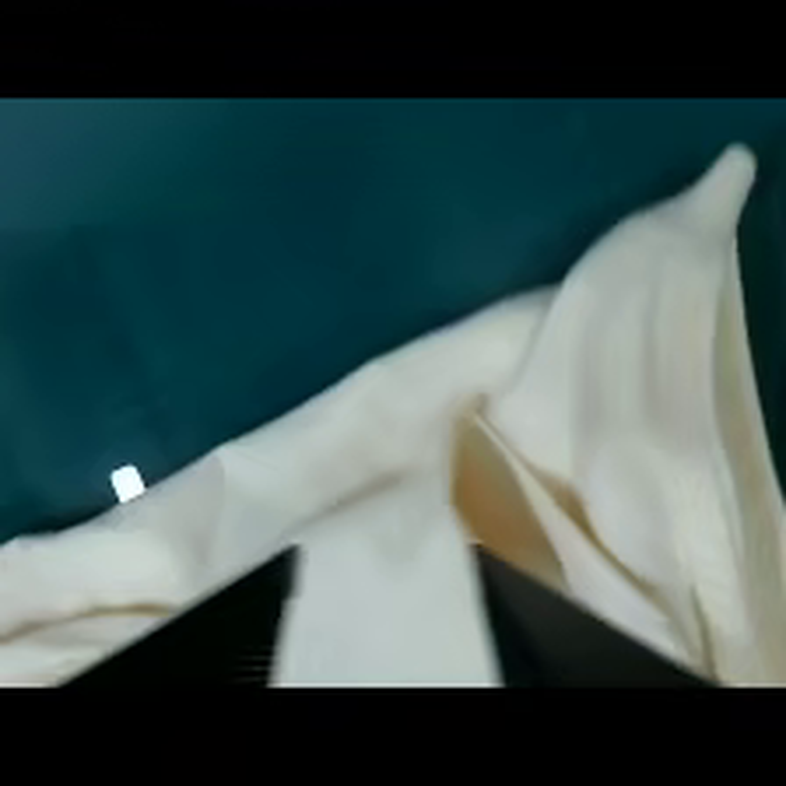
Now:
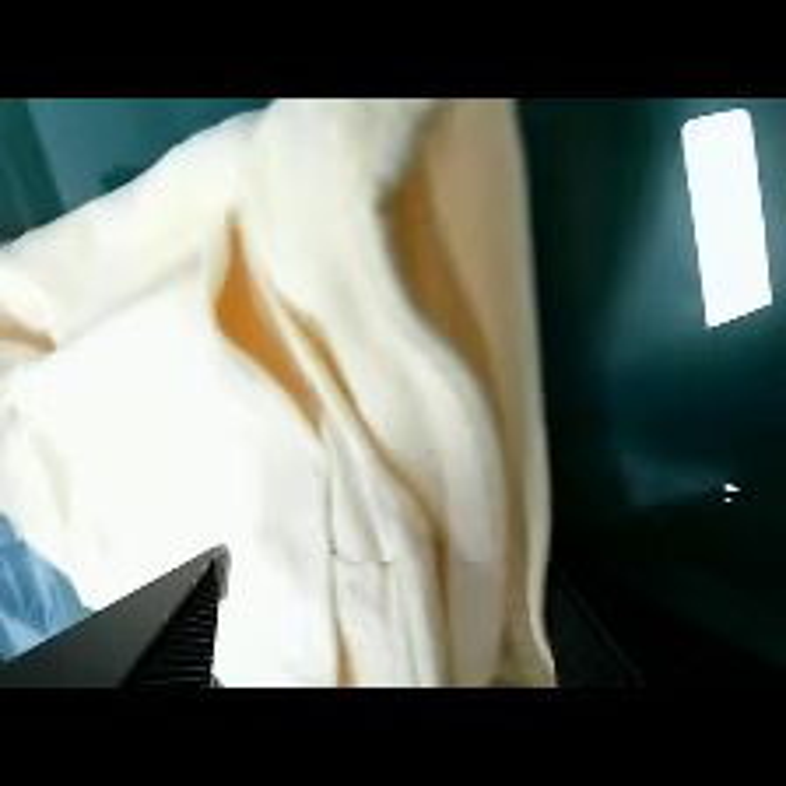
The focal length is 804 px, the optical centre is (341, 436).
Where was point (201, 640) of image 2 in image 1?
on the gripper
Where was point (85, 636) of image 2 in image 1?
on the gripper
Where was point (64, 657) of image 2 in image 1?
on the gripper
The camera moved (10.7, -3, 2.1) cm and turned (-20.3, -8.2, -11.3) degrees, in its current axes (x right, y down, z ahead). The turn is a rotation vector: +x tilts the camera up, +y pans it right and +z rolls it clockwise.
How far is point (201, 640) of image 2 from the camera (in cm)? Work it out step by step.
In image 1: it moves with the camera, so can't triangulate
Depth ~ 15.1 cm
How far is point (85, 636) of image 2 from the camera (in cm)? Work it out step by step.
In image 1: it moves with the camera, so can't triangulate
Depth ~ 12.3 cm
